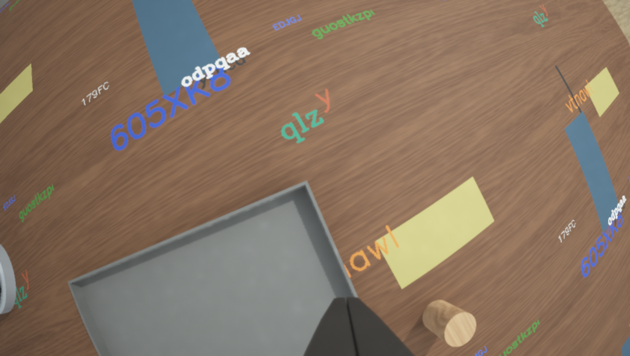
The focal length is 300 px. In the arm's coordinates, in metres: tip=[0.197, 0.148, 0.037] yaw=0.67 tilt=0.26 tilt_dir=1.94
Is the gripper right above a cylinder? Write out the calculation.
Cylinder: at (449, 322)
Where the gripper would land: (322, 263)
Error right in the picture ≈ 0.091 m
Error up in the picture ≈ -0.048 m
Picture right, in the arm's axes = (cos(yaw), sin(yaw)) = (cos(0.67), sin(0.67)) = (0.784, 0.621)
Picture up, in the arm's axes = (-sin(yaw), cos(yaw)) = (-0.621, 0.784)
Move = error right × picture right + error up × picture up = 0.091 × (0.784, 0.621) + (-0.048) × (-0.621, 0.784) = (0.101, 0.019) m
Goal = tip + move = (0.197, 0.148) + (0.101, 0.019) = (0.298, 0.167) m
Length of the move = √(0.101² + 0.019²) = 0.103 m
Lined up (within 0.02 m)? 0.103 ≥ 0.02, so no
